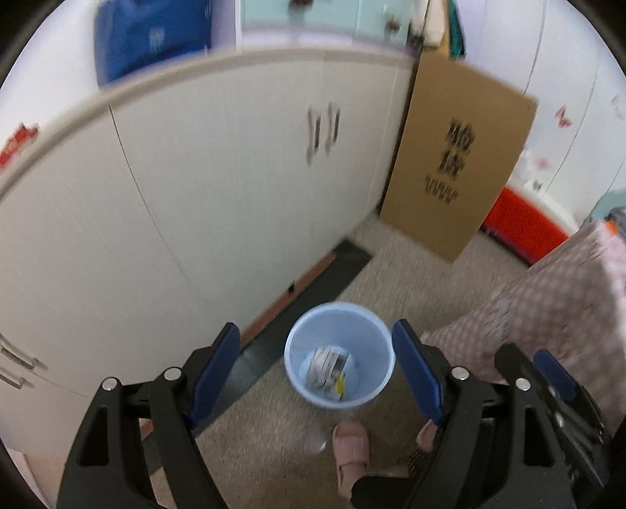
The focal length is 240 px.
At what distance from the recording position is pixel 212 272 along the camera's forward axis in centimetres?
45.8

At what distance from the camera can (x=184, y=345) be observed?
50.0 cm

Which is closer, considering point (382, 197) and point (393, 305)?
point (393, 305)

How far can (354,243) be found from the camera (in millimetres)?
1044

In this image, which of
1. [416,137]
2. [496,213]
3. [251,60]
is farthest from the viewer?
[496,213]

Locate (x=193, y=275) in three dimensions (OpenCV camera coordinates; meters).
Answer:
(-0.231, 0.026, 0.417)

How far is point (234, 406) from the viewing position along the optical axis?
2.019 feet

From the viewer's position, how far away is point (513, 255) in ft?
3.517

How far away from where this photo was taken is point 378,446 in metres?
0.553

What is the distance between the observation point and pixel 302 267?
31.99 inches

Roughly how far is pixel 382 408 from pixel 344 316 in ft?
1.155

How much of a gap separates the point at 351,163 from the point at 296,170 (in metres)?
0.246

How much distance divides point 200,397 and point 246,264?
49.5 cm

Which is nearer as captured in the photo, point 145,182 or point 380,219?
point 145,182

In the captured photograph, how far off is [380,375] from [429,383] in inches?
19.84

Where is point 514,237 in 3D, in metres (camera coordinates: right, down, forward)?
(1.104, -0.131, 0.987)

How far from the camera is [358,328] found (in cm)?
60.0

